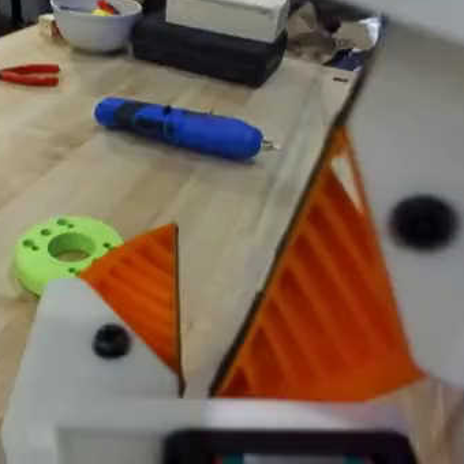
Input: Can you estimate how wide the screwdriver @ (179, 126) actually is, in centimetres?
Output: 4.4 centimetres.
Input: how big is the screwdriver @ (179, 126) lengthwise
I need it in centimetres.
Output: 20.7 centimetres.
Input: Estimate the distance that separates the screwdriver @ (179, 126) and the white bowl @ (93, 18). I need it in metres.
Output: 0.325 metres.
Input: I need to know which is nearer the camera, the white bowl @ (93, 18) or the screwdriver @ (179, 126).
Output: The screwdriver.
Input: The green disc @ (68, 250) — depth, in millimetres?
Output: 424 millimetres.
